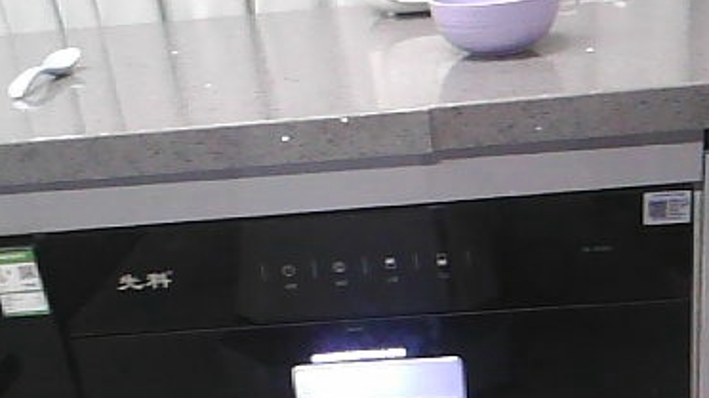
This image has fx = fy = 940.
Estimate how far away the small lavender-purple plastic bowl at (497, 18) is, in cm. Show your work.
Real size ≈ 11.7 cm
Edges: (433, 18), (553, 18)
Size in the image = 553 - 433 = 120 px
Depth = focal length · real size / size in the image = 940 · 11.7 / 120 = 91.7 cm
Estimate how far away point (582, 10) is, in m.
1.15
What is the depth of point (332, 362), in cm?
90.9
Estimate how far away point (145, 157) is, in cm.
82.4
